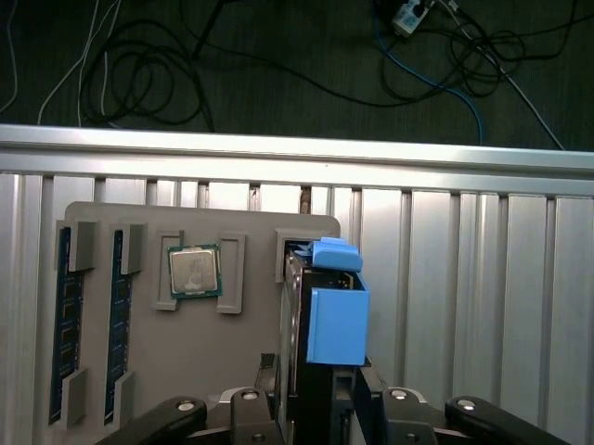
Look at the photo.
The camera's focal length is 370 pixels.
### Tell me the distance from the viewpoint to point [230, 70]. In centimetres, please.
Around 112.2cm.

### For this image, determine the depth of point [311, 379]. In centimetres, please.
12.7cm.

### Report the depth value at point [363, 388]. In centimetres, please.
Estimated at 12.1cm.

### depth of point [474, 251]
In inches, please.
I'd say 11.6in.

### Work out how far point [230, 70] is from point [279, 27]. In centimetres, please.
I get 20.4cm.

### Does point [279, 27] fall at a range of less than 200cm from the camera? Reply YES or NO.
YES

